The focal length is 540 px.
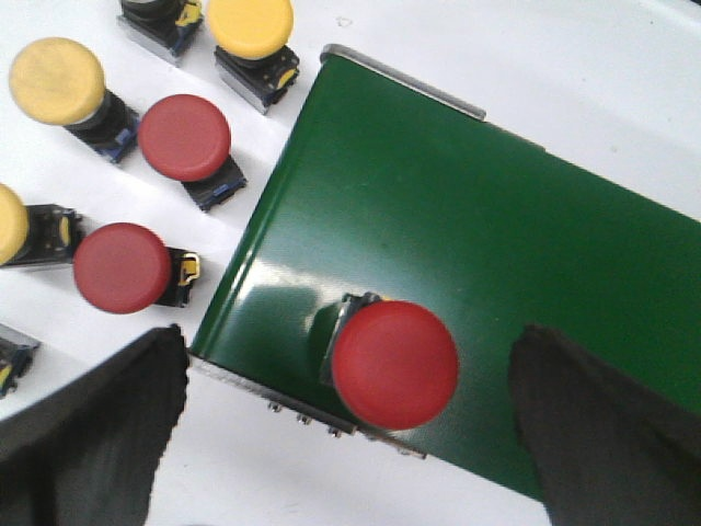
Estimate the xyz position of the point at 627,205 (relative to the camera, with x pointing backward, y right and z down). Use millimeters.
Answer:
(-253, 129, -15)

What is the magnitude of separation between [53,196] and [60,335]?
7.5 centimetres

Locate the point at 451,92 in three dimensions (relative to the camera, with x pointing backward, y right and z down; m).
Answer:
(-0.325, 0.061, -0.088)

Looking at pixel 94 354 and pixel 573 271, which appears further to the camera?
pixel 94 354

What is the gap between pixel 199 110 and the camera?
0.757ft

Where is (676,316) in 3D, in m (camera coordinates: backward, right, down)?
(-0.250, 0.150, 0.036)

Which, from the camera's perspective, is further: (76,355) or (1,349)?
(76,355)

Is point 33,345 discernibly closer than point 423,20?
Yes

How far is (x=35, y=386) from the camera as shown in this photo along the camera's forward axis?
0.283m

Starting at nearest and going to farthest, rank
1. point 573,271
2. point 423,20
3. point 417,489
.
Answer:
point 573,271
point 417,489
point 423,20

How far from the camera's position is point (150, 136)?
22.8 centimetres

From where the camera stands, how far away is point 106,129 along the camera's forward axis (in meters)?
0.264

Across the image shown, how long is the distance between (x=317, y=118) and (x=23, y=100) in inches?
4.80

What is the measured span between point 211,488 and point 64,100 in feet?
0.666

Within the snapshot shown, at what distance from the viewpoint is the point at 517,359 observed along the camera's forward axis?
11.5cm

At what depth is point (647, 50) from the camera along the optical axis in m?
0.343

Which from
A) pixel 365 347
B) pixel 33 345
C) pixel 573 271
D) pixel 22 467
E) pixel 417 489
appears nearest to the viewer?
pixel 22 467

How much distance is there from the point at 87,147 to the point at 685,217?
309mm

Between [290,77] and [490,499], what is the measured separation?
0.256m

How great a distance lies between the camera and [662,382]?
246 mm

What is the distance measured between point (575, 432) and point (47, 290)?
0.281 meters

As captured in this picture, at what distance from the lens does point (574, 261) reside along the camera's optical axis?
24.8cm

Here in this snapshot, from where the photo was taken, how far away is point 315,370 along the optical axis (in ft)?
0.753
